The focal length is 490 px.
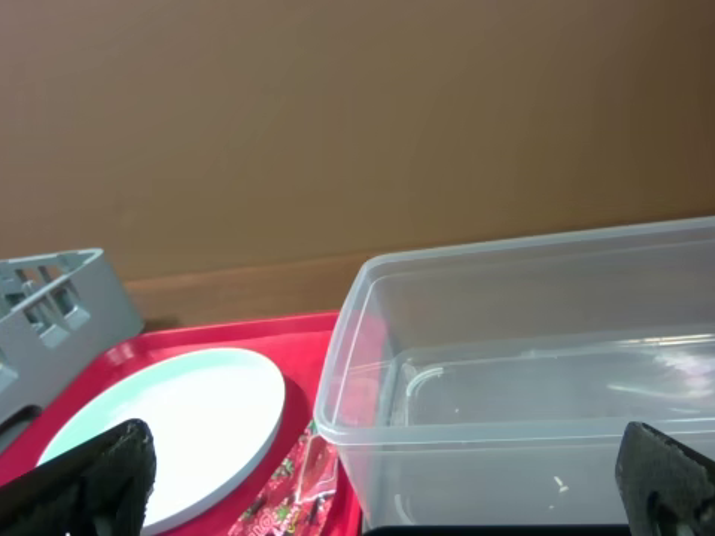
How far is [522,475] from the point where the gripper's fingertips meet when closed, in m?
0.150

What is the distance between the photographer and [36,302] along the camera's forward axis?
452mm

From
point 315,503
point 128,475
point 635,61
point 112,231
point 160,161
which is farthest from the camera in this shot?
point 112,231

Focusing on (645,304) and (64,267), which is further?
(64,267)

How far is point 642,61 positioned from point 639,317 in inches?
11.65

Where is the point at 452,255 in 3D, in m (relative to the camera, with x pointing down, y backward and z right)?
(-0.009, -0.346, 0.069)

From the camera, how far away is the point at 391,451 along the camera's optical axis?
0.214 meters

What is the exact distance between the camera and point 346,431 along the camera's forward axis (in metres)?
0.219

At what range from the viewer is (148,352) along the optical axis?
50.8 centimetres

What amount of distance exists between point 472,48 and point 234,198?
33.8 cm

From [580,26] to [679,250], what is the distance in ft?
0.926

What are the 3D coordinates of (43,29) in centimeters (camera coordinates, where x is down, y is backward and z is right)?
(-27.3, -56.7, -35.6)

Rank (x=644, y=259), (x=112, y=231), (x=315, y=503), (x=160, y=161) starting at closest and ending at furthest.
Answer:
(x=315, y=503), (x=644, y=259), (x=160, y=161), (x=112, y=231)

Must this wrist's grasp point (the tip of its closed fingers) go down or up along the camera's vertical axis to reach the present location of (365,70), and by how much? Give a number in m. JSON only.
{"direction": "up", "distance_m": 0.252}

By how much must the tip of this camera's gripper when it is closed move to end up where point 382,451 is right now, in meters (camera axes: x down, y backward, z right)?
(0.048, -0.120, 0.006)

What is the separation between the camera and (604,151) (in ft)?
1.731

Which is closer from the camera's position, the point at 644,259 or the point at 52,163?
the point at 644,259

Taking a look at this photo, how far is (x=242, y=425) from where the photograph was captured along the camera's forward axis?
14.53 inches

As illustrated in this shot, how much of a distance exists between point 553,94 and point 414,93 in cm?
15.0

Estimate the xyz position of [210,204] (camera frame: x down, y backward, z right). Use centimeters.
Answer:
(-8.2, -63.8, -18.9)

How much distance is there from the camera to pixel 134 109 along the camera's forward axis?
0.594 m

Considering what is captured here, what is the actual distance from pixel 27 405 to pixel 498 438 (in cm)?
40.2

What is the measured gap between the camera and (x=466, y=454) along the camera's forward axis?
8.18 inches

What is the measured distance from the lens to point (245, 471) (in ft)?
1.032

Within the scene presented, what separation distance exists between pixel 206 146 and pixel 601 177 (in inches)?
18.60

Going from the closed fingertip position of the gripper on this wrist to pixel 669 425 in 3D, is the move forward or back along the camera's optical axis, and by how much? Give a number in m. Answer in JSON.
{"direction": "forward", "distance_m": 0.084}

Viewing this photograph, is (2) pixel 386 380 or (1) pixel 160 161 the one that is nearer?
(2) pixel 386 380
